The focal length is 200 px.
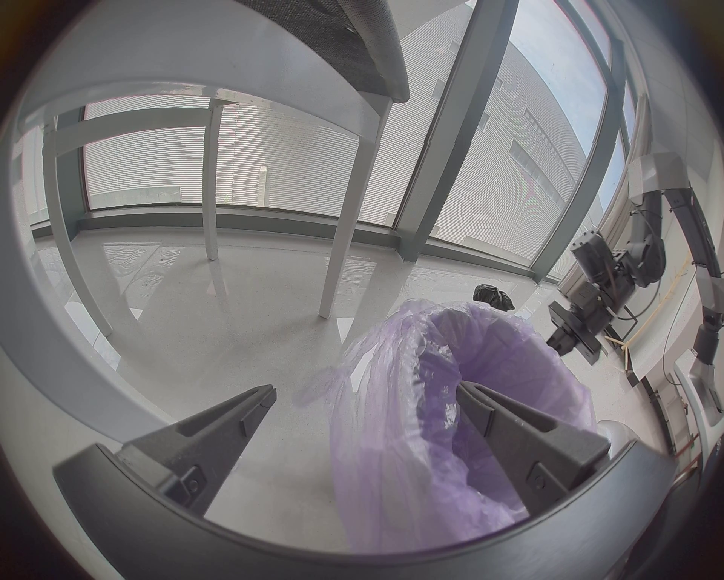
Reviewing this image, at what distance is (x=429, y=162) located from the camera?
58.3 centimetres

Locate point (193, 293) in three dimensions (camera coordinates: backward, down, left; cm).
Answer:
(-35.4, 0.6, 37.4)

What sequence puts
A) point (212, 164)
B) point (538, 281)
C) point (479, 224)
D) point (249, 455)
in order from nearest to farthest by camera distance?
point (249, 455) → point (212, 164) → point (479, 224) → point (538, 281)

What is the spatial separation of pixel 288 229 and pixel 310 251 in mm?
128

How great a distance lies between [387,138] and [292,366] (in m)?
0.739

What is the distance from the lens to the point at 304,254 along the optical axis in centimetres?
60.0

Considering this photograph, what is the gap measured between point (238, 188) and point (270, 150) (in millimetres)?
176

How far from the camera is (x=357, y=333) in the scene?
421mm

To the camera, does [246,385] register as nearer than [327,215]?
Yes

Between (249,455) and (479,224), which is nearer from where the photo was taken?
(249,455)

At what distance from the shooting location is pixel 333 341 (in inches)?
15.26

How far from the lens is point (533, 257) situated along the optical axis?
1.222 metres

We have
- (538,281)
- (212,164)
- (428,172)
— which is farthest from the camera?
(538,281)

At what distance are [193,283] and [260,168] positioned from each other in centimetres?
43.9

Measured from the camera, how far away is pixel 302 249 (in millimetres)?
621

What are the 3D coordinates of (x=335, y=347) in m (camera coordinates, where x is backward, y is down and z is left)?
(-0.379, 0.112, 0.050)

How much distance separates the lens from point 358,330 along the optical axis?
0.429m

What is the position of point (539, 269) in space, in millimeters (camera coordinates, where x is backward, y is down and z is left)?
(-1258, -174, -1471)

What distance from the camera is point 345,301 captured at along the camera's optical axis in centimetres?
48.4

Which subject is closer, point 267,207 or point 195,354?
point 195,354

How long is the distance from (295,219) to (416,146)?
51.4cm

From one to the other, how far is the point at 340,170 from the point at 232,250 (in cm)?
45.1

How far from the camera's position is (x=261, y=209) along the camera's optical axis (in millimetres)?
635
